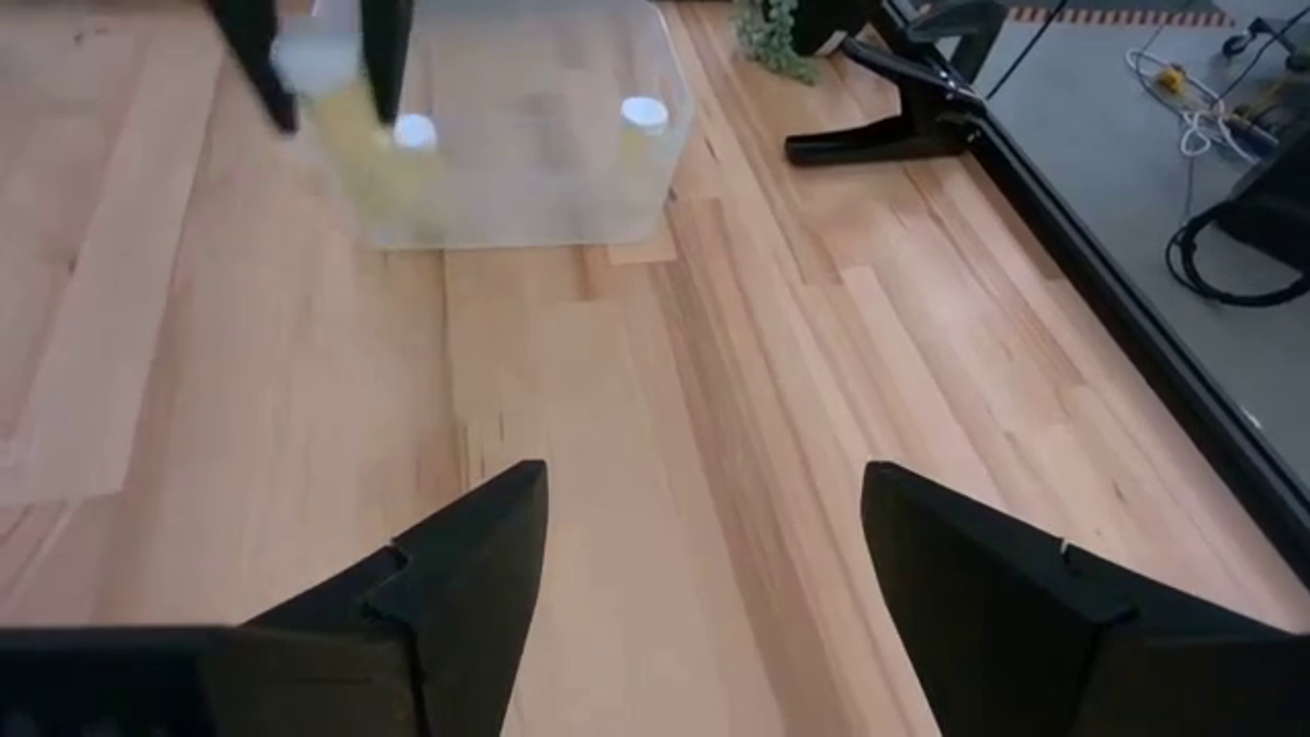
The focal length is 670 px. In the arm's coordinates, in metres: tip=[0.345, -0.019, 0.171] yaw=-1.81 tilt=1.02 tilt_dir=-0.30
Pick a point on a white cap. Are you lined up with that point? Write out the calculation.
White cap: at (643, 109)
Going straight down, the gripper lands at: (629, 713)
Gap right in the picture ≈ -0.006 m, after correcting for the viewing angle (in raw pixels, the point is right of the landing spot)
Gap up in the picture ≈ 0.287 m
Picture right, in the arm's axes = (cos(yaw), sin(yaw)) = (cos(-1.81), sin(-1.81)) = (-0.237, -0.972)
Picture up, in the arm's axes = (-sin(yaw), cos(yaw)) = (0.972, -0.237)
Move = gap right × picture right + gap up × picture up = -0.006 × (-0.237, -0.972) + 0.287 × (0.972, -0.237) = (0.280, -0.062) m
New position = tip + move = (0.345, -0.019) + (0.280, -0.062) = (0.625, -0.081) m
Distance to move = √(0.280² + (-0.062)²) = 0.287 m
Lined up (within 0.02 m)? 0.287 ≥ 0.02, so no
